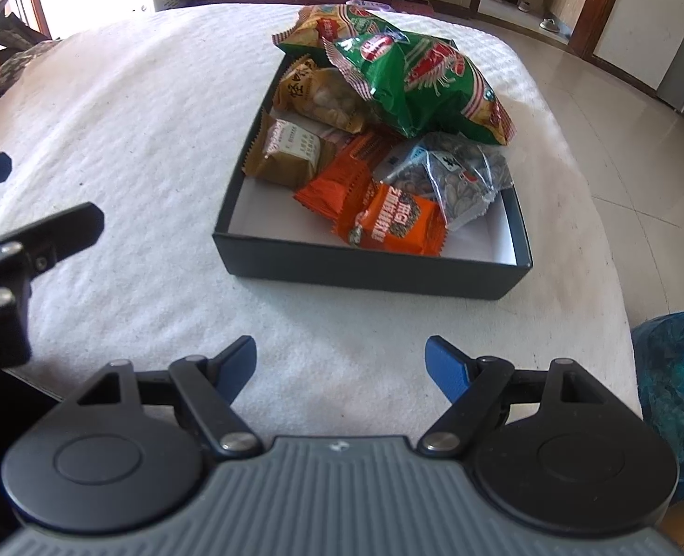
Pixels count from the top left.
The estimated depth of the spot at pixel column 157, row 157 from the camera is twenty-four centimetres.
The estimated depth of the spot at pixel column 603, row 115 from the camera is one hundred thirty-six centimetres.
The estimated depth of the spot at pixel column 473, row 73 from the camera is fifteen centimetres.
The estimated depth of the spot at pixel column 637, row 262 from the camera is eighty-eight centimetres.
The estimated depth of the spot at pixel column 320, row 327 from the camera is nineteen centimetres.
